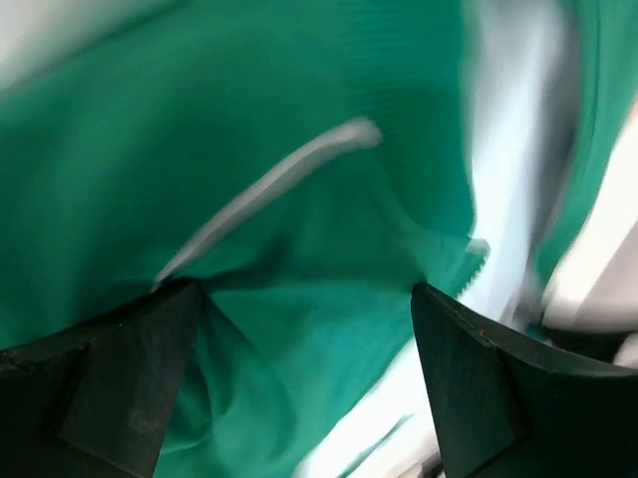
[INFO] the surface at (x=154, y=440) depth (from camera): 4 in.
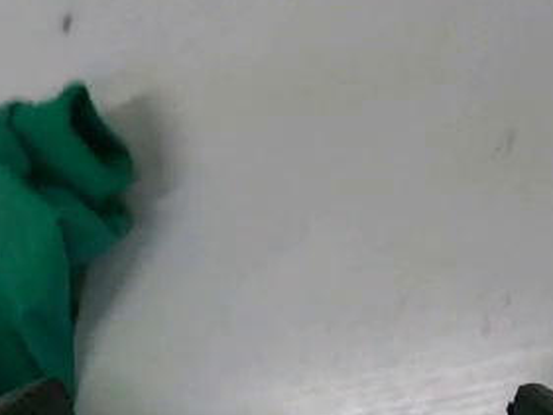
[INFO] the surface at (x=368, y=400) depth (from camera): 13 in.
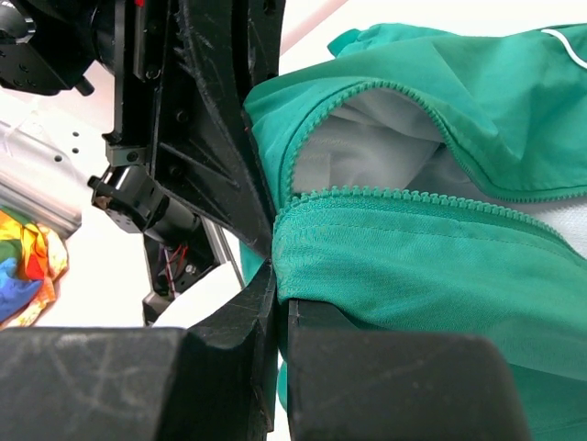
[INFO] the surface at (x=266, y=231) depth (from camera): 6 in.
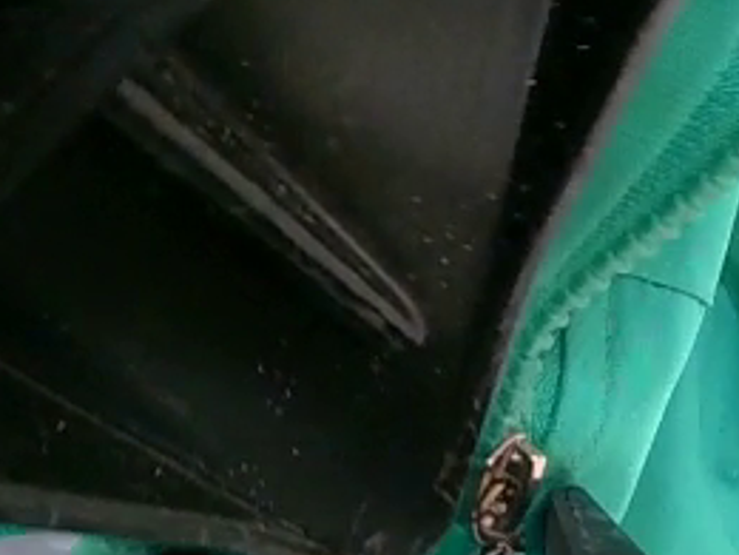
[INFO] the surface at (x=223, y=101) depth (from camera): 3 in.
